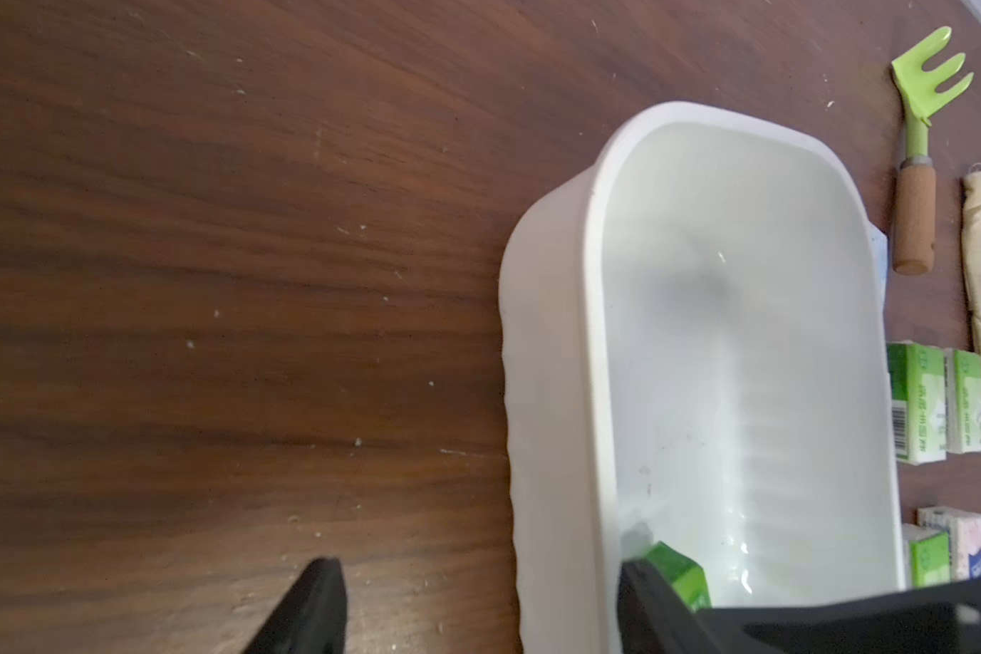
In this image, the depth of the box at (913, 360) is roughly thirty-two centimetres.
The TCP must translate sideways to align with the box at (913, 360), by twenty-eight centimetres to the right.
